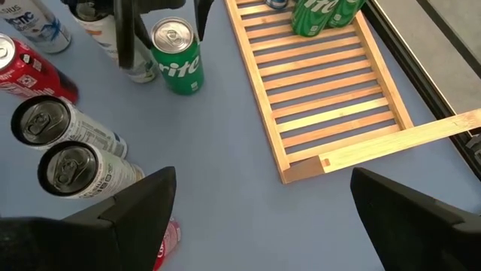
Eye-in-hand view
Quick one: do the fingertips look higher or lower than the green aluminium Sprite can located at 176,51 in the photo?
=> lower
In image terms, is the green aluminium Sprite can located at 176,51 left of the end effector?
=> yes
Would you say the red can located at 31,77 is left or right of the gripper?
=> left
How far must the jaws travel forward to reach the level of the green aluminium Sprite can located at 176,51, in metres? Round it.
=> 0.24 metres
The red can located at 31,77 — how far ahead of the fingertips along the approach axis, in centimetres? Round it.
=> 22 centimetres
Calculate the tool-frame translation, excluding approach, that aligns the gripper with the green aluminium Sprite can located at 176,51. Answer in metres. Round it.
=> 0.10 metres left, 0.05 metres up
